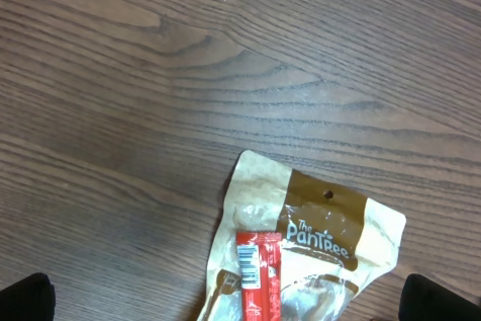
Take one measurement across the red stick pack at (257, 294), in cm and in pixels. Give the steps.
Real span ≈ 2.8 cm
Edges: (243, 294), (280, 294)
Span in pixels = 280 - 243 = 37 px
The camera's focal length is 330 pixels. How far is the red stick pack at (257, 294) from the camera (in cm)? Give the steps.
Depth = focal length * real span / span in pixels = 330 * 2.8 / 37 = 25.0 cm
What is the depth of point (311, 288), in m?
0.254
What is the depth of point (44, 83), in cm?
24.6
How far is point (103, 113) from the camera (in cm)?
25.2
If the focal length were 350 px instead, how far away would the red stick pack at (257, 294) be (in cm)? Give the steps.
Depth = focal length * real span / span in pixels = 350 * 2.8 / 37 = 26.5 cm
